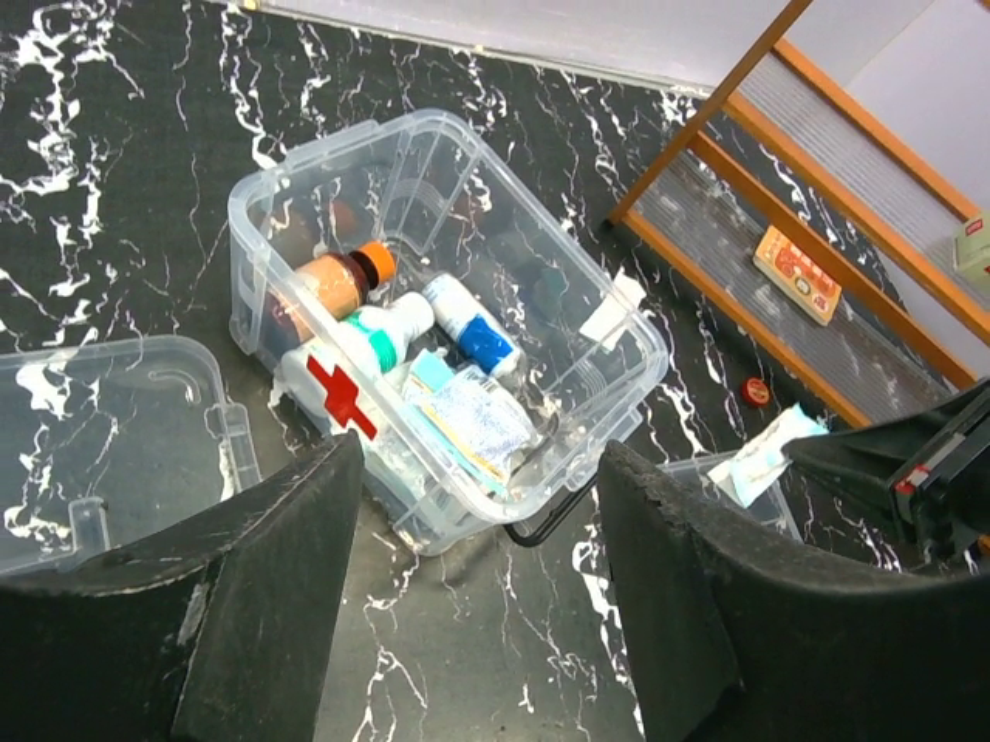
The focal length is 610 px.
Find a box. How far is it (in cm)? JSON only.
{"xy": [413, 181], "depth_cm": 40.7}
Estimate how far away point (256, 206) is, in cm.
30.1
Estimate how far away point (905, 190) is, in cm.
48.4
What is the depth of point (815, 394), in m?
0.583
